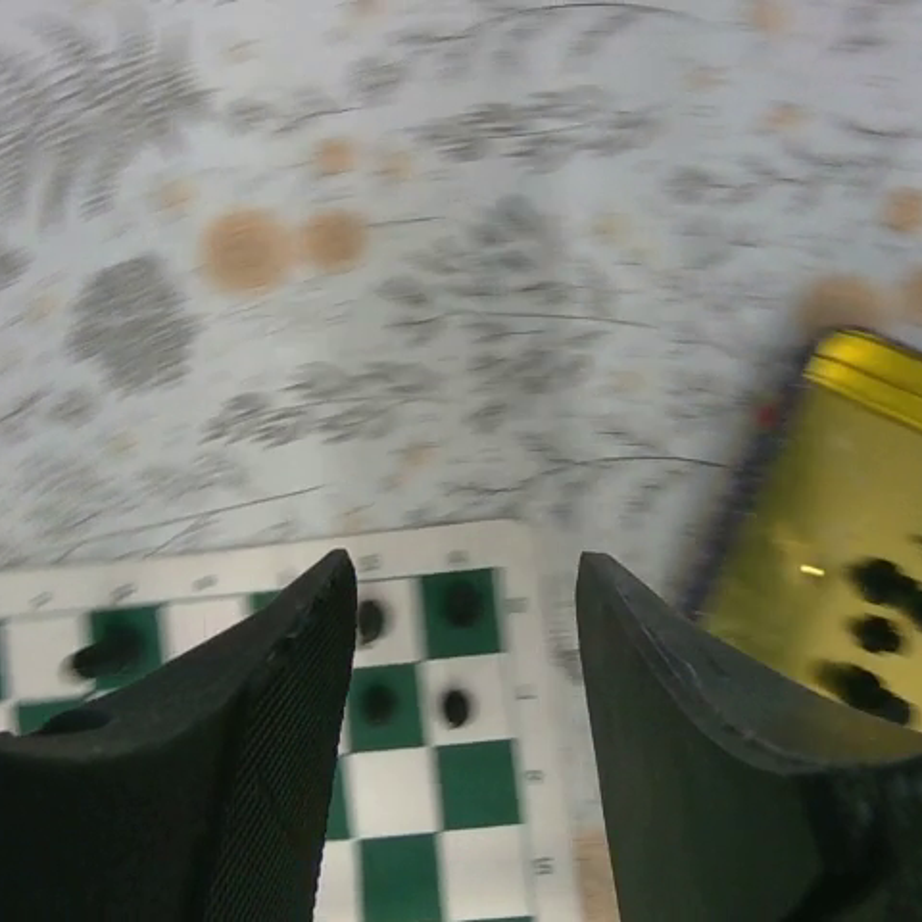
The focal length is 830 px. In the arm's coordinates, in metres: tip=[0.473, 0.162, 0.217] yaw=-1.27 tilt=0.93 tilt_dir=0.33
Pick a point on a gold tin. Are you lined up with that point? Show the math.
Gold tin: pixel (915, 442)
Spot straight below the gripper: (495, 537)
Gap right in the picture ≈ 0.179 m
Gap up in the picture ≈ 0.039 m
Picture right, in the arm's axes = (cos(yaw), sin(yaw)) = (cos(-1.27), sin(-1.27)) = (0.296, -0.955)
Picture up, in the arm's axes = (-sin(yaw), cos(yaw)) = (0.955, 0.296)
Move = gap right × picture right + gap up × picture up = 0.179 × (0.296, -0.955) + 0.039 × (0.955, 0.296) = (0.090, -0.159) m
Target = tip + move = (0.473, 0.162) + (0.090, -0.159) = (0.563, 0.003) m
Distance to move = √(0.090² + (-0.159)²) = 0.183 m
Lined up (within 0.02 m)? 0.183 ≥ 0.02, so no
